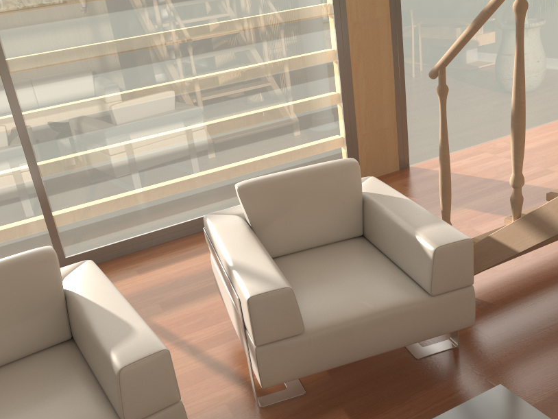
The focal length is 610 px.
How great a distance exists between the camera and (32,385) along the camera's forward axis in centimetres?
206

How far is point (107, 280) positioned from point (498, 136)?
391 cm

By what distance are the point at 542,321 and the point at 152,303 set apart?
6.44 ft

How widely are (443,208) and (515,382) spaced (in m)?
0.83

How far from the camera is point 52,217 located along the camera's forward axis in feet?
12.1

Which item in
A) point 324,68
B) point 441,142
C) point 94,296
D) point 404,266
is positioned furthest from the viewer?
point 324,68

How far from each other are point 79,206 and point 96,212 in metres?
0.11

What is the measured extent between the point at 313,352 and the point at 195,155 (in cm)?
210

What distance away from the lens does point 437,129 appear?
4.86m

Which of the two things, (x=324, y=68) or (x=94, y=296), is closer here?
(x=94, y=296)

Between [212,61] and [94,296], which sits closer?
[94,296]

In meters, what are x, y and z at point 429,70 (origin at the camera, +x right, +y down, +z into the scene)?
(1.15, -1.06, 4.66)

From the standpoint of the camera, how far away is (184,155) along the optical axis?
3961 mm

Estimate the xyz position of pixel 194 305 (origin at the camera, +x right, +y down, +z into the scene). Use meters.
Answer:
(-0.45, 0.51, 3.23)

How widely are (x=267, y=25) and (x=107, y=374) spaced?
2.74 meters

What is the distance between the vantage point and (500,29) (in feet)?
15.9

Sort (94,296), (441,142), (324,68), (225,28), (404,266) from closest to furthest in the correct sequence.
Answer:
1. (94,296)
2. (404,266)
3. (441,142)
4. (225,28)
5. (324,68)

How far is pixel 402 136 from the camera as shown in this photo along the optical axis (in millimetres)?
4699

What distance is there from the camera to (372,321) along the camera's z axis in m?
2.24

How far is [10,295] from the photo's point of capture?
2192mm

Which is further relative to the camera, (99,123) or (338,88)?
(338,88)

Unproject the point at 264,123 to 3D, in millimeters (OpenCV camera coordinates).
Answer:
(-100, -583, 4149)

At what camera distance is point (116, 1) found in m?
3.52
